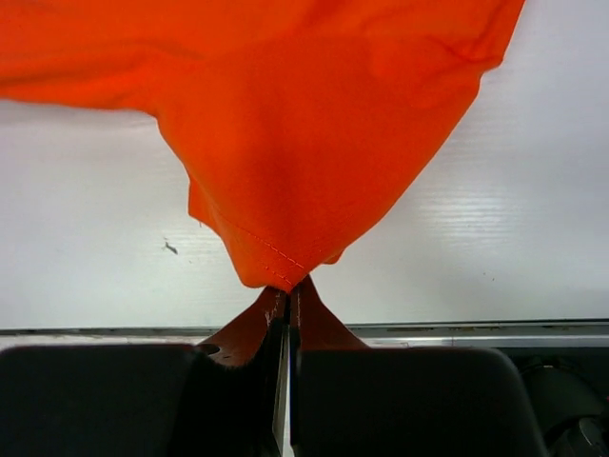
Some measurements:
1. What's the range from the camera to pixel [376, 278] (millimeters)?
285
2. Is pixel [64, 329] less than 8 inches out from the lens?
Nope.
